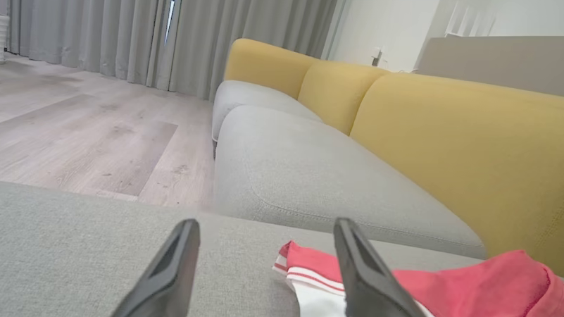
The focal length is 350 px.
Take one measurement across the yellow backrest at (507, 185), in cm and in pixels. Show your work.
Physical span ~ 40.0 cm
Endpoints: (488, 251), (536, 93)
Span in the image = sqrt((536 - 488)**2 + (251 - 93)**2) = 165 px
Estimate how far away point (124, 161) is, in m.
1.487
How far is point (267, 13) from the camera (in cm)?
326.5
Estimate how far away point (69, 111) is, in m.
1.944
